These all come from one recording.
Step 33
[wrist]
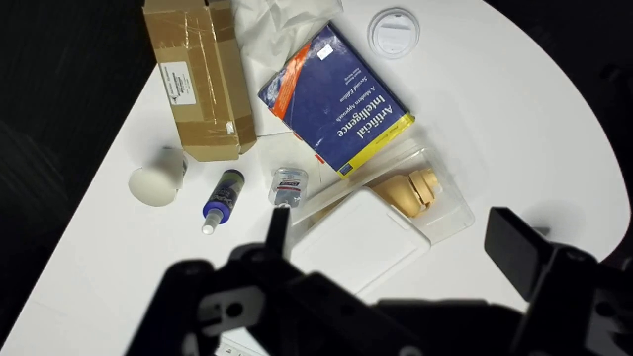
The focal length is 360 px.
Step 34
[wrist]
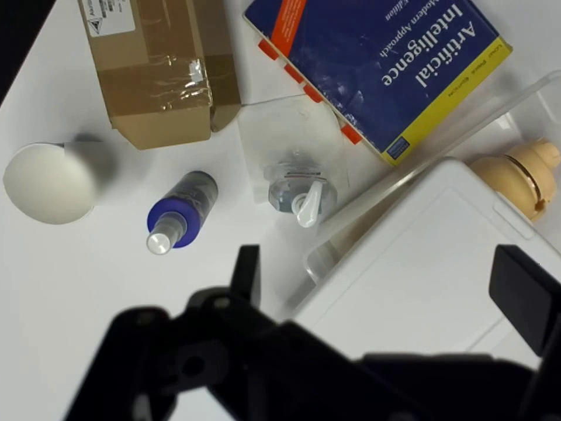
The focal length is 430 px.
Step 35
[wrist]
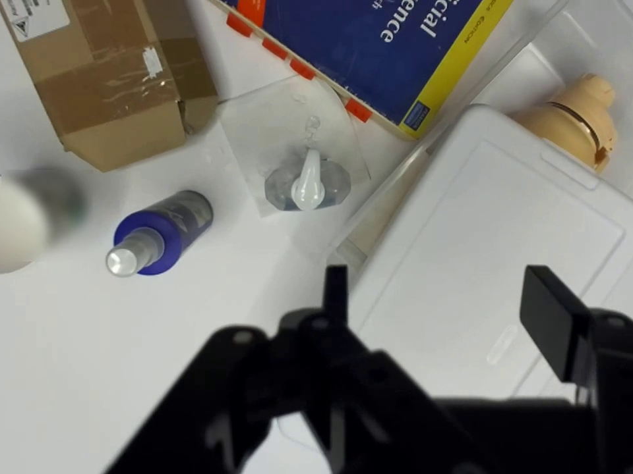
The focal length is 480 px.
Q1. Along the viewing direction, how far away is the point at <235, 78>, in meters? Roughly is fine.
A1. 0.49

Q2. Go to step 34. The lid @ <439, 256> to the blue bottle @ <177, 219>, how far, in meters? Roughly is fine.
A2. 0.28

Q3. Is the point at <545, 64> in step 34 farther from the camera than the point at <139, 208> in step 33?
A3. no

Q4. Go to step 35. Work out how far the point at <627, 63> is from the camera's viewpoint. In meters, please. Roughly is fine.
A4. 0.43

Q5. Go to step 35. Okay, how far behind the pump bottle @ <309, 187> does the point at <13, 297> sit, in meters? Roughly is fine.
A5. 0.19

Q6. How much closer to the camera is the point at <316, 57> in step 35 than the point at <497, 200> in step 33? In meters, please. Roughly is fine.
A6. 0.37

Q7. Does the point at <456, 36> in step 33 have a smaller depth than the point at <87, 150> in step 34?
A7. no

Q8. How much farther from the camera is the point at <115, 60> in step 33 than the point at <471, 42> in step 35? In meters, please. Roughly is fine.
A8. 1.03

